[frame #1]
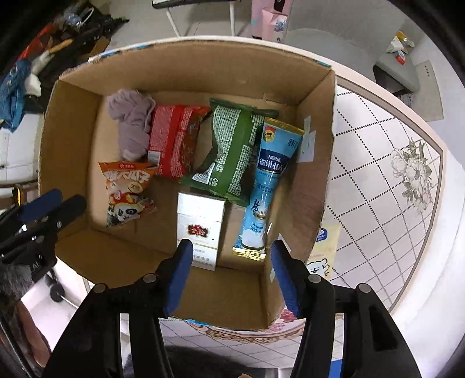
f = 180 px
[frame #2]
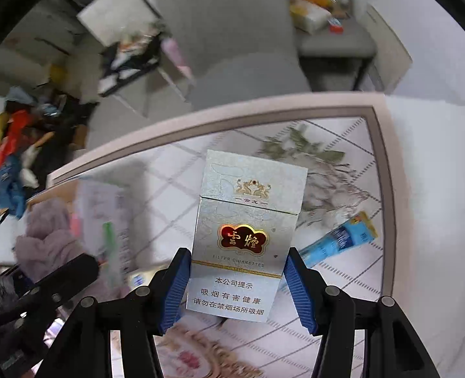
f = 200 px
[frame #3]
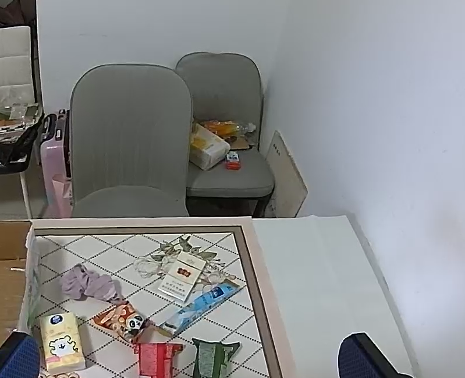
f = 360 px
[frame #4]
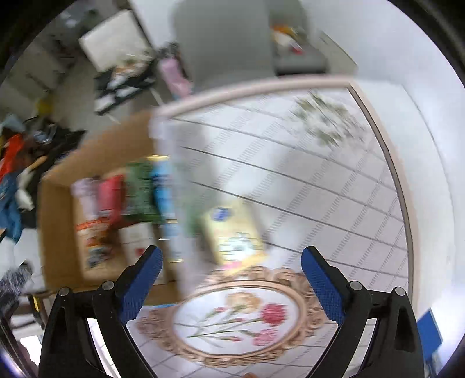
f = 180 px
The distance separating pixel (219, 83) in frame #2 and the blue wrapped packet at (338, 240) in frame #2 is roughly sixty-three centimetres.
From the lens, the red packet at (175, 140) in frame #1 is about twenty centimetres away.
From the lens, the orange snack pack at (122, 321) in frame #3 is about fifty-five centimetres away.
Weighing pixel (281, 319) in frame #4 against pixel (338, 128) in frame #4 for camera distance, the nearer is pixel (281, 319) in frame #4.
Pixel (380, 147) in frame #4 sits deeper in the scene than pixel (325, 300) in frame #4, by twenty centimetres.
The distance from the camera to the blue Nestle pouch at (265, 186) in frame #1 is nineteen centimetres.
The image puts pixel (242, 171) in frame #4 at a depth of twenty-nine centimetres.
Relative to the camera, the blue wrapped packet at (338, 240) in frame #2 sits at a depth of twenty-one centimetres.
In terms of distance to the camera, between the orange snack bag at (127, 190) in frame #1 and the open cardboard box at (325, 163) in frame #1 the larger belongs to the orange snack bag.
